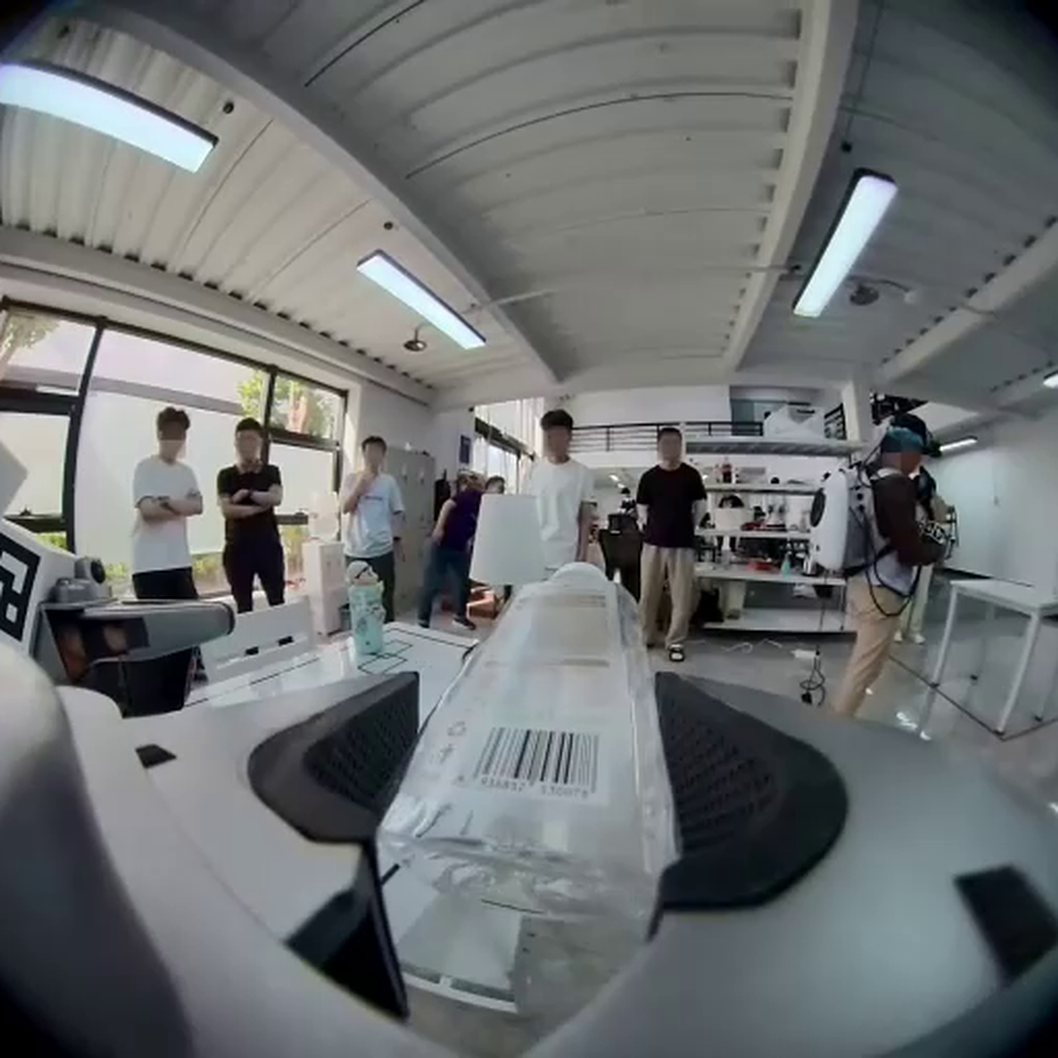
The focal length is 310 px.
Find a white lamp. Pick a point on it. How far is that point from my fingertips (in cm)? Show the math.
Where the fingertips would meet: at (516, 675), depth ≈ 10.7 cm
White lamp: at (511, 552), depth ≈ 60.6 cm
Ahead = object depth - fingertip depth = 60.6 - 10.7 = 49.9 cm
Right of the fingertips ≈ -4.0 cm
Down from the fingertips ≈ -0.5 cm
Distance = √(ahead² + right² + down²) = √(49.9² + (-4.0)² + (-0.5)²) = 50.1 cm
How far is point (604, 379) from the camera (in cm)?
338.5
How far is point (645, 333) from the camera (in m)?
2.674
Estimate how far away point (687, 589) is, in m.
2.314
